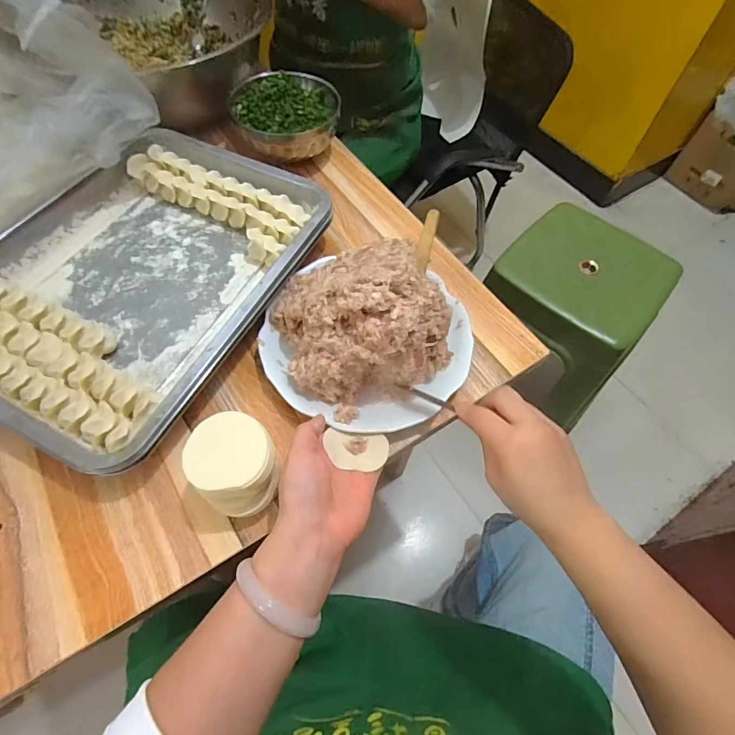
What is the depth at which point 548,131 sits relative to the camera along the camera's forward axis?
152.3 cm

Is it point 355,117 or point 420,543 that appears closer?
point 355,117

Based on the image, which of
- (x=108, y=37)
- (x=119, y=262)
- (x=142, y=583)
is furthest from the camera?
(x=108, y=37)

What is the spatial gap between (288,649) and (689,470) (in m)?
1.198

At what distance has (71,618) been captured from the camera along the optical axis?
1.098 ft

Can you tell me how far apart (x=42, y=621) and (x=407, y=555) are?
31.73 inches

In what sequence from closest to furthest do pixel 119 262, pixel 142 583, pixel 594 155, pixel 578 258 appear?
1. pixel 142 583
2. pixel 119 262
3. pixel 578 258
4. pixel 594 155

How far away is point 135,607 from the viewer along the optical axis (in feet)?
1.121

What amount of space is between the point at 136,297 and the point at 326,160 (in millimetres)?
340

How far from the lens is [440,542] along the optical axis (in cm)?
101.5

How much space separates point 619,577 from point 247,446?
0.278 meters

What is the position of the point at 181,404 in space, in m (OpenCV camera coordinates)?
(-0.164, 0.033, 0.372)

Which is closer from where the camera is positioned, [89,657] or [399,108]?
[399,108]

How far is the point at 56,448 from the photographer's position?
1.137 feet

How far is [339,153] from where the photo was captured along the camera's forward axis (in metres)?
0.636

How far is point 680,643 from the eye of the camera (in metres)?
0.271

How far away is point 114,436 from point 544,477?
0.351 metres

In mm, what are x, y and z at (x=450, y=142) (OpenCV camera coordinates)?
(209, -566, 1062)

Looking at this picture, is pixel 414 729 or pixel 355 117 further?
pixel 355 117

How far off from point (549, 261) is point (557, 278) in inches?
1.53

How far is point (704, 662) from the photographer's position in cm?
26.5

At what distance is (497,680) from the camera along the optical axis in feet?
1.474

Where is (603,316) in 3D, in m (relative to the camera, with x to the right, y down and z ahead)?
(0.441, -0.094, 0.789)
